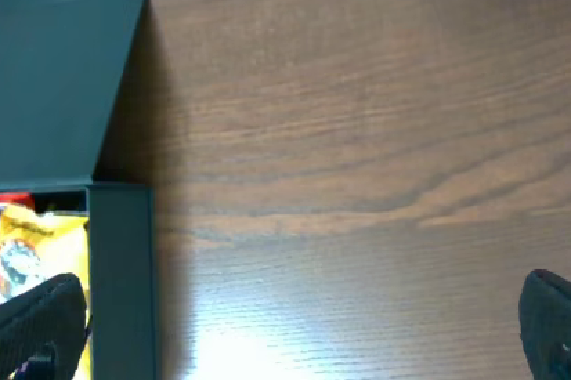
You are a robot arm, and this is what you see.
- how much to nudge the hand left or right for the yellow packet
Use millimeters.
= left by 164
